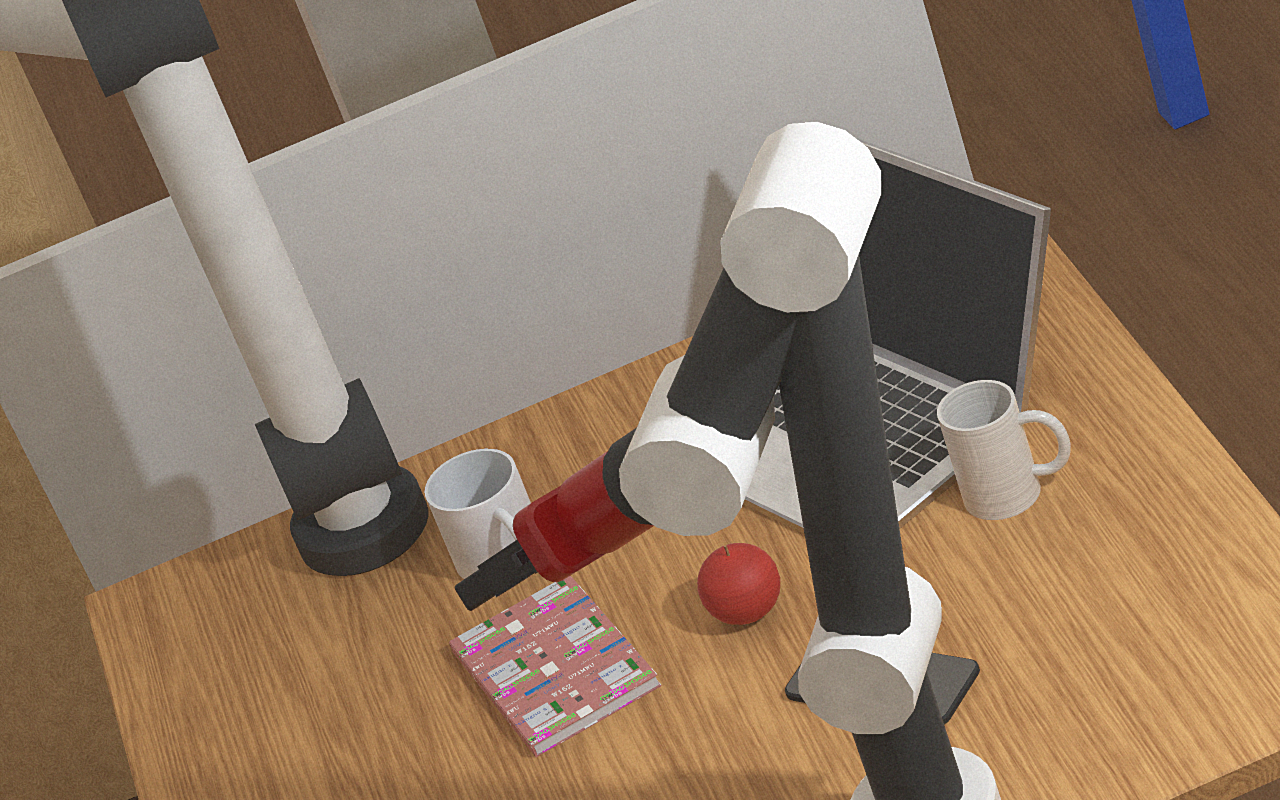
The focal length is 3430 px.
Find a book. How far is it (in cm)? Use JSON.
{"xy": [554, 665], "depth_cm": 287.6}
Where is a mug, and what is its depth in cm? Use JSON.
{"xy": [476, 505], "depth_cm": 296.1}
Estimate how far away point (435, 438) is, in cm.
344.2
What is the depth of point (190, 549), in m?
3.426
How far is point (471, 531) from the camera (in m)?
2.975
